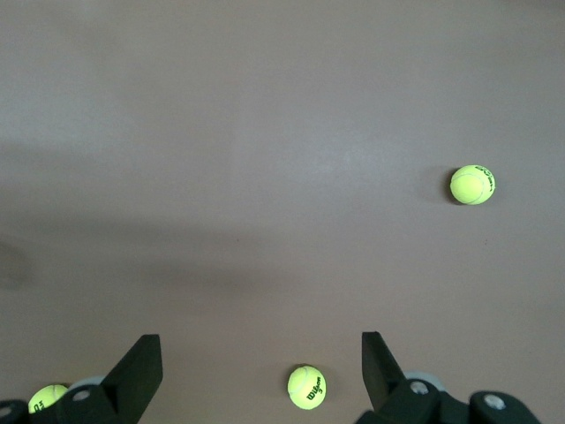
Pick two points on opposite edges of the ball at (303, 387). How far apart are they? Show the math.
True size ≈ 6.4 cm
Endpoints: (288, 387), (325, 387)
Size in the image = 325 − 288 = 37 px
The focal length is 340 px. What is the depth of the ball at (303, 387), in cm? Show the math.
Depth = focal length × true size ÷ size in the image = 340 × 6.4 ÷ 37 = 58.8 cm
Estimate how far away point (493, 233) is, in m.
0.61
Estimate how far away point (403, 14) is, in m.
0.58
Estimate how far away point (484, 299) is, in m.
0.62
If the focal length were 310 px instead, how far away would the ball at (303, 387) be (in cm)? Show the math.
Depth = focal length × true size ÷ size in the image = 310 × 6.4 ÷ 37 = 53.6 cm
